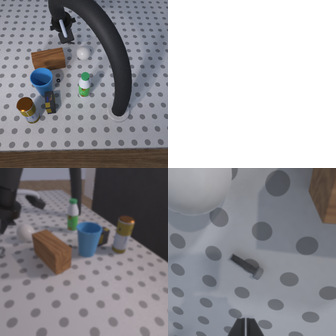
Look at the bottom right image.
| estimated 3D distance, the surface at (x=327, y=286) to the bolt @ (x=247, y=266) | 9.7 centimeters |
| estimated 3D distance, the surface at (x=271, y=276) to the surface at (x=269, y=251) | 3.7 centimeters |
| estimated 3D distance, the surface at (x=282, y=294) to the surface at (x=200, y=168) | 17.7 centimeters |
